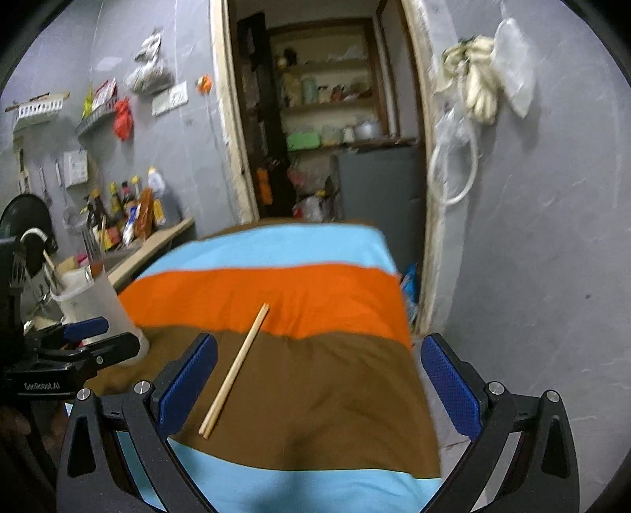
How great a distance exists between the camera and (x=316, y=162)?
6.461ft

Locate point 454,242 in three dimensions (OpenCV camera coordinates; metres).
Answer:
(0.536, -0.092, 0.844)

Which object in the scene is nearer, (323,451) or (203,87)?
(323,451)

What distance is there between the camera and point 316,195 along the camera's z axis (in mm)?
1923

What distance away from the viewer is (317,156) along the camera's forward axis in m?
1.943

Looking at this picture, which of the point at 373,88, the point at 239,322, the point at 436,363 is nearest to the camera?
the point at 436,363

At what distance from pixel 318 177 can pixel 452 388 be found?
2111 mm

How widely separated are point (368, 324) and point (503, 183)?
59.7cm

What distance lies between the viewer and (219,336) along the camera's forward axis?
279 millimetres

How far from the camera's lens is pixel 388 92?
1481 mm

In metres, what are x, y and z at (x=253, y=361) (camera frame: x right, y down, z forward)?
(-0.069, 0.102, 0.242)

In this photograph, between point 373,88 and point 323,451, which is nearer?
point 323,451

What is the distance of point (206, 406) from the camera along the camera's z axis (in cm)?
18.8

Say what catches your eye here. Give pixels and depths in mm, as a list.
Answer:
- striped tablecloth (316, 386): 208 mm

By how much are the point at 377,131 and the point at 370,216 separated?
560 mm

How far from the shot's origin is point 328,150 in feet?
6.274

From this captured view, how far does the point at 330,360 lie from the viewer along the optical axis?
0.777 feet

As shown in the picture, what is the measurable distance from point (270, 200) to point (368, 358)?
1511 mm
